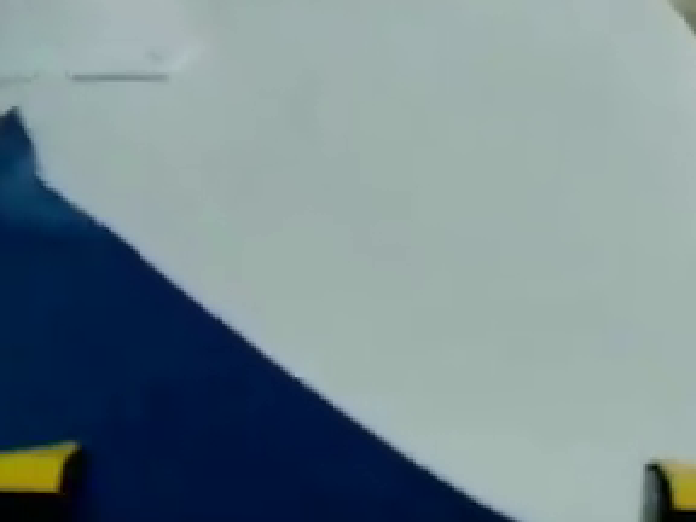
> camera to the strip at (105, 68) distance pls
39.4 centimeters, roughly.
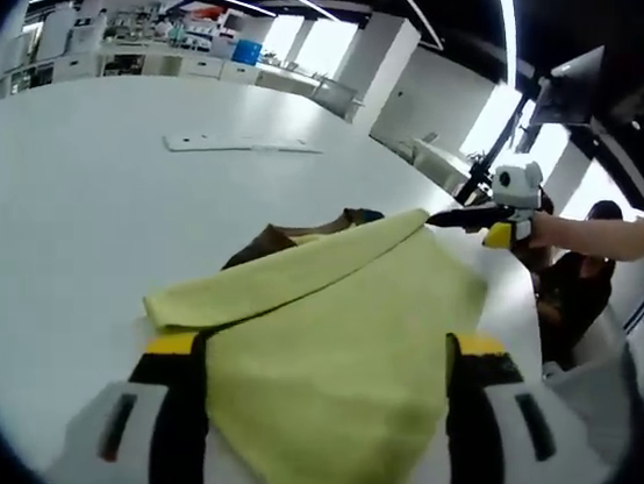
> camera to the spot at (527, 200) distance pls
26.9 centimeters, roughly.
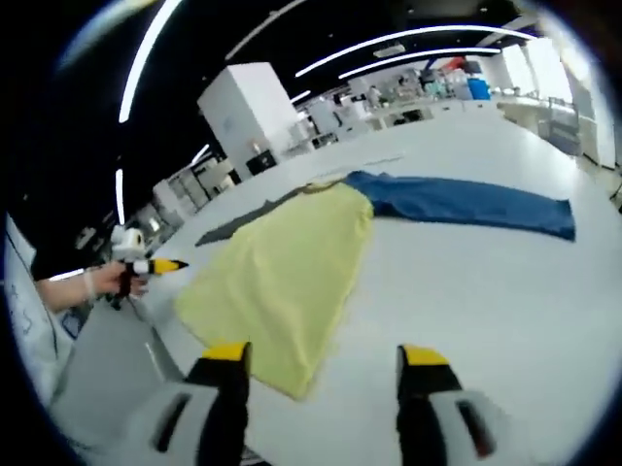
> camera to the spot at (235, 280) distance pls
29.6 centimeters, roughly.
